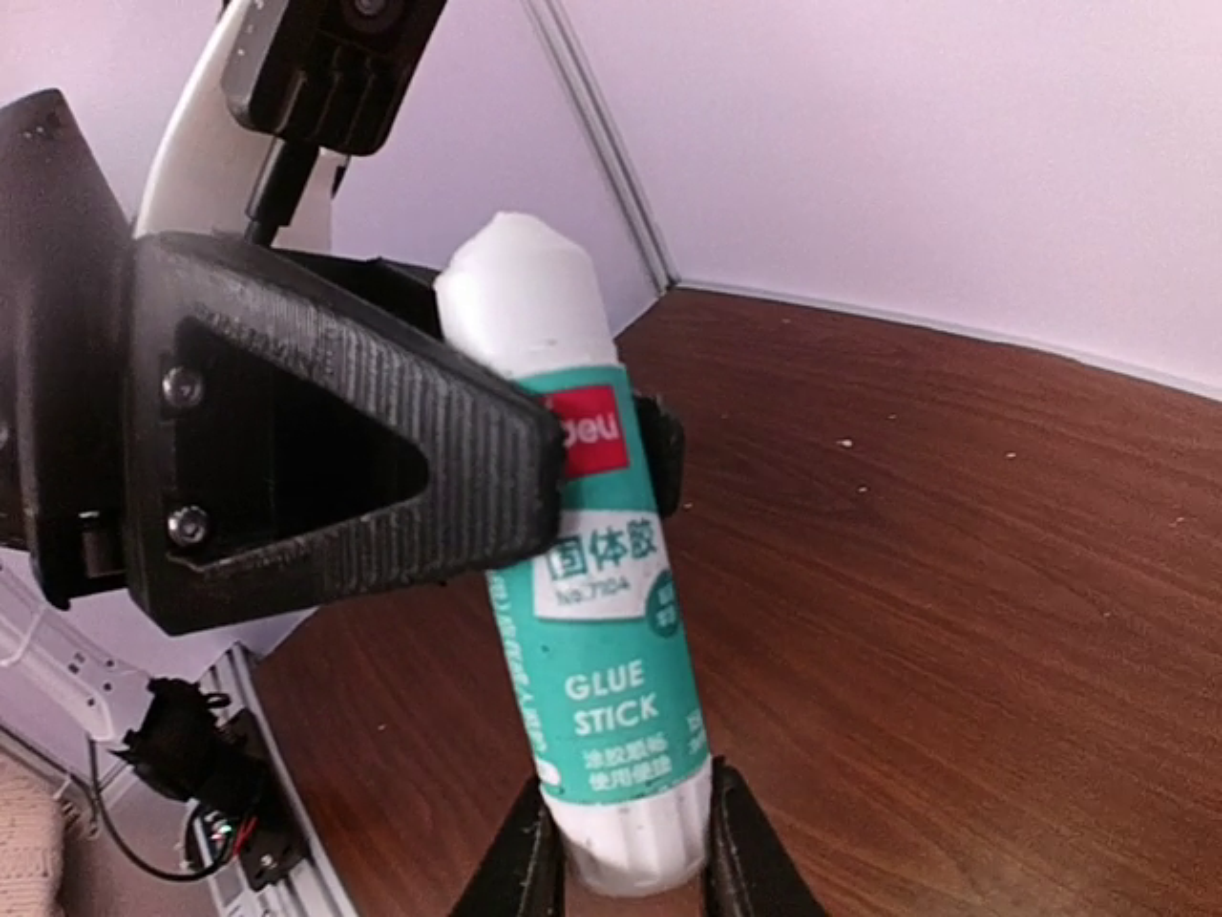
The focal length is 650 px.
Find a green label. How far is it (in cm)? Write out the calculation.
Position in the image: (587, 612)
Endpoints: (495, 608), (668, 570)
Size in the image = sqrt((668 - 495)^2 + (608 - 570)^2) = 177 px
Real size ≈ 2.1 cm
Depth = focal length * real size / size in the image = 650 * 2.1 / 177 = 7.7 cm
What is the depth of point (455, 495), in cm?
6.9
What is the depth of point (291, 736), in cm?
50.3
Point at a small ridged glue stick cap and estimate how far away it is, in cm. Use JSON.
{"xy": [520, 300], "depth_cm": 7.3}
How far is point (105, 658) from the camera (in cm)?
35.2
